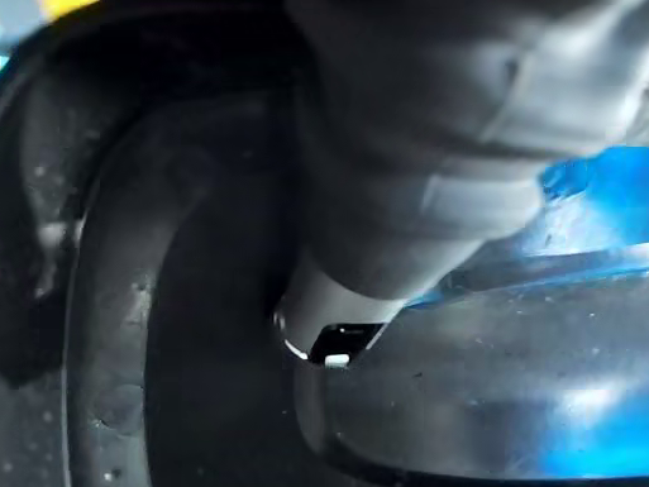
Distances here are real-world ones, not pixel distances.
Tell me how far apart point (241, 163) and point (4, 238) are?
0.195 ft

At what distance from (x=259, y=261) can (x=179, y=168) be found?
3.7 centimetres

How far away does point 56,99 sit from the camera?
82 mm

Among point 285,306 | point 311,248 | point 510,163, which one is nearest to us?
point 510,163

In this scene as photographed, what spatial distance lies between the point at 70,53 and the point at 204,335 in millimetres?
83

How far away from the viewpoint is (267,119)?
104 millimetres

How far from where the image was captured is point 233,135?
10.7 cm

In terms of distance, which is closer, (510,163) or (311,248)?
(510,163)

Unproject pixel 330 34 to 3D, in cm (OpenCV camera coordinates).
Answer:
(0.1, -2.9, 5.5)

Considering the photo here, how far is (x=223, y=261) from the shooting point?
0.123 meters

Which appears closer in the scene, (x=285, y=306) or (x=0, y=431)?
(x=0, y=431)

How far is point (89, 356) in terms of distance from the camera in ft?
0.345

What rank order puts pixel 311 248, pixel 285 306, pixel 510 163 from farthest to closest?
pixel 285 306, pixel 311 248, pixel 510 163

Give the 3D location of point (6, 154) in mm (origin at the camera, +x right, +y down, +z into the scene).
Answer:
(-65, -18, 77)

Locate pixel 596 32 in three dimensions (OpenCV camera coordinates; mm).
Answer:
(33, -25, 48)

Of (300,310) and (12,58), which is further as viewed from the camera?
(300,310)

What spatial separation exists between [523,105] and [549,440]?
16.6cm

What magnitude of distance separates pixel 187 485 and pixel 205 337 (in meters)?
0.047

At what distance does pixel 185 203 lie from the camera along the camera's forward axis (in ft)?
0.388

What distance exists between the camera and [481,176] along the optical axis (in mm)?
65

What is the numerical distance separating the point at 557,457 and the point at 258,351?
13.9 cm

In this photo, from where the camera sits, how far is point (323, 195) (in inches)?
2.98

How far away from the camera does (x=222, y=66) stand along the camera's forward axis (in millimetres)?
89
